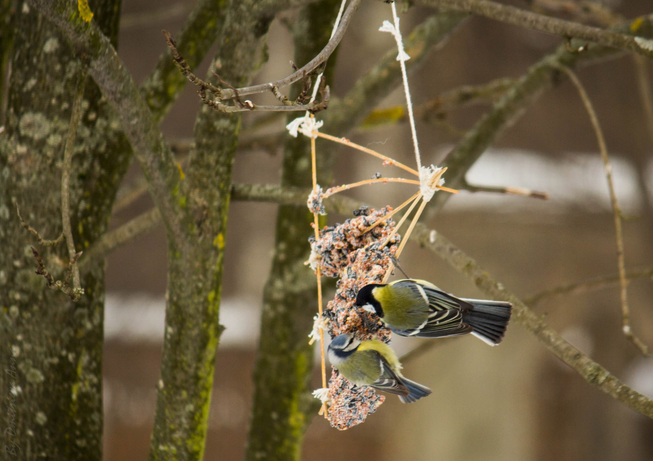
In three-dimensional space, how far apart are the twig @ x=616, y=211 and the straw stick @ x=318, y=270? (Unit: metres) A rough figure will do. They're about 0.32 metres apart.
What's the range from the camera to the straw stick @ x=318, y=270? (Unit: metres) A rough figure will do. Roughly 0.70 metres.
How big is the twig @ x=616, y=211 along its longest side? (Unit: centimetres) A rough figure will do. That's around 29 centimetres.
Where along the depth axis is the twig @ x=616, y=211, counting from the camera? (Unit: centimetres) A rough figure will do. It's 81 centimetres away.
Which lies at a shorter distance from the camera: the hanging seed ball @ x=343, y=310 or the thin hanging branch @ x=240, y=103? The thin hanging branch, I think.
